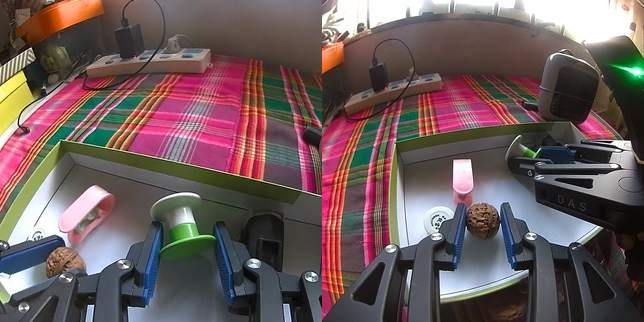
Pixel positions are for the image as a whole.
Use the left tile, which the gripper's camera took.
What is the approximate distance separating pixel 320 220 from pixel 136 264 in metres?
0.124

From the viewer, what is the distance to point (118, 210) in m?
0.148

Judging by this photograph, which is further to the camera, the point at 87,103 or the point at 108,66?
the point at 108,66

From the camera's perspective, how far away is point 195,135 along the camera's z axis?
190 mm

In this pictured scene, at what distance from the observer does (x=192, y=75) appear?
29.6cm

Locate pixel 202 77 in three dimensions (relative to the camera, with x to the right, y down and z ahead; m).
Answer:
(0.062, -0.135, 0.286)

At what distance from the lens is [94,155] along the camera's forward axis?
0.163 metres

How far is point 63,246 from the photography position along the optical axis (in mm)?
122

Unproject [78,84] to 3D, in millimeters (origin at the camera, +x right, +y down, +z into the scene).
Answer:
(-185, -169, 381)

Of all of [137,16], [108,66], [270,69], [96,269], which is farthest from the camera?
[137,16]

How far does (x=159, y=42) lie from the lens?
0.430 metres

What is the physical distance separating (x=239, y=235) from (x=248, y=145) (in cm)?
9.3

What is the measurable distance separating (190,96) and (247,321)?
250 millimetres

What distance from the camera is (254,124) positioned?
0.620 feet

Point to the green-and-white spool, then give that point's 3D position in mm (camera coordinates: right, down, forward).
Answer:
(184, 225), at (13, 36, 104)

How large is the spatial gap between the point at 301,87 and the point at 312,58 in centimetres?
13.2

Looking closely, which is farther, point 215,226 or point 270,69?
point 270,69

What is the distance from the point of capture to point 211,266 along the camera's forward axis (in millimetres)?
106
